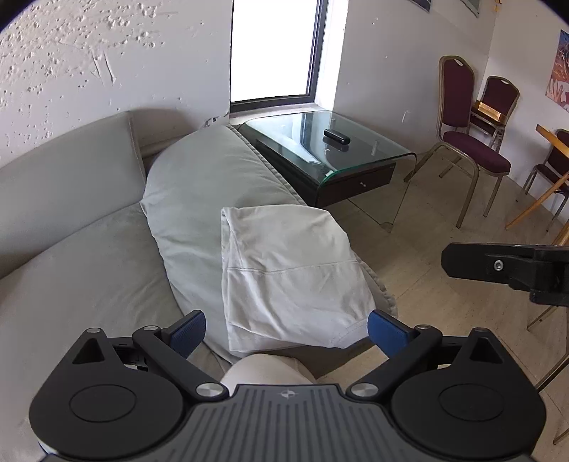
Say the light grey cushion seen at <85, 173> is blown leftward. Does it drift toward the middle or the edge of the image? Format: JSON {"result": "the edge"}
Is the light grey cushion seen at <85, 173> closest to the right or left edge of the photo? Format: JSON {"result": "left"}
